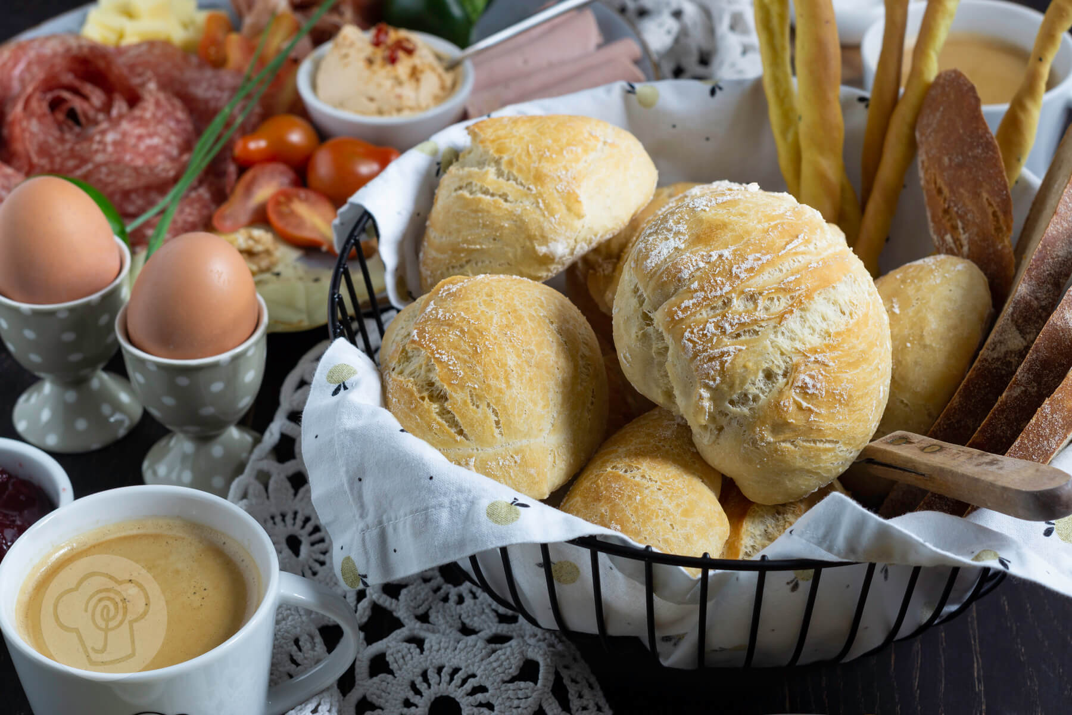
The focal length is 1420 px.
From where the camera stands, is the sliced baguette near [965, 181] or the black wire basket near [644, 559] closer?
black wire basket
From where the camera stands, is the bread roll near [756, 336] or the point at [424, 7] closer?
bread roll near [756, 336]
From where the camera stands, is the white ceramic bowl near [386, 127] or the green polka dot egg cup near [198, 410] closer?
green polka dot egg cup
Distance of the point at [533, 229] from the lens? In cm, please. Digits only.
51.8
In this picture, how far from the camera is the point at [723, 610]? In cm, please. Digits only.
44.4
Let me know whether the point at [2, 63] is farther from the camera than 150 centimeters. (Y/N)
N
